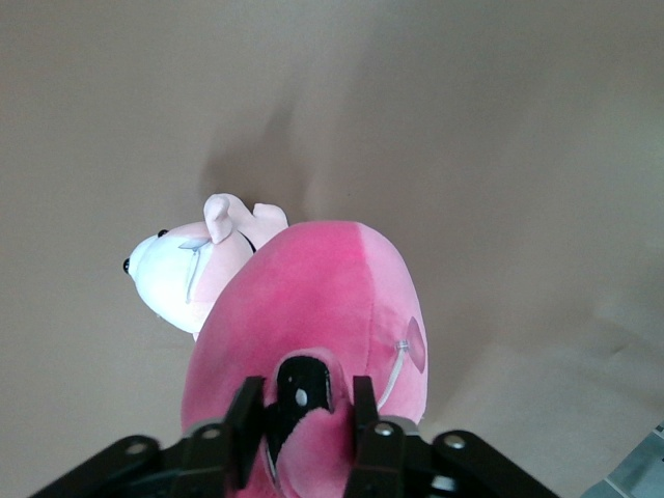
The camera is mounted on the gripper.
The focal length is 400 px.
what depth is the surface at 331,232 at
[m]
Approximately 0.205 meters.
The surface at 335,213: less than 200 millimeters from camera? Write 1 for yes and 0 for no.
0
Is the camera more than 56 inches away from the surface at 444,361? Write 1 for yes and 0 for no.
0
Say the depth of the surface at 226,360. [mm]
Maybe 172 millimeters.
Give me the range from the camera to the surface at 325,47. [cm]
The camera is 42.2 centimeters from the surface at 325,47.
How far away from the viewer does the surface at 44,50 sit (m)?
I'd say 0.413 meters.
